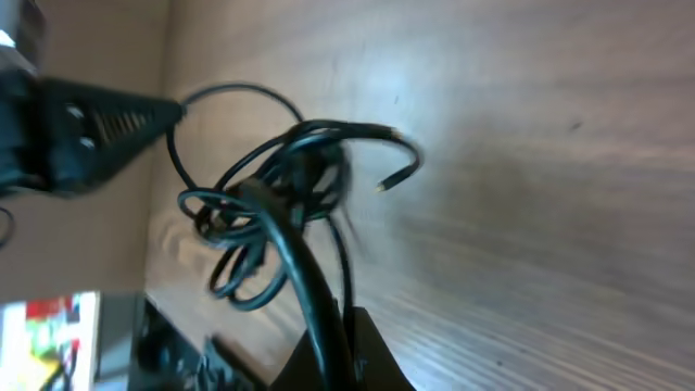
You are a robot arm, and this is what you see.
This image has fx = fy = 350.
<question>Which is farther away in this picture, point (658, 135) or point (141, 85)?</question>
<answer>point (141, 85)</answer>
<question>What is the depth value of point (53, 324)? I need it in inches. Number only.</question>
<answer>71.1</answer>
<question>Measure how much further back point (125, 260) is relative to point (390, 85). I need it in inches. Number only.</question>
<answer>19.4</answer>
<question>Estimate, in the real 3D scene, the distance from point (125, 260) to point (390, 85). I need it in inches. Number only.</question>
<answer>32.1</answer>
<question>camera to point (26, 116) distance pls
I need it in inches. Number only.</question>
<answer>7.9</answer>
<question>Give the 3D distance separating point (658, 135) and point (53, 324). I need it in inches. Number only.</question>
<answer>95.8</answer>
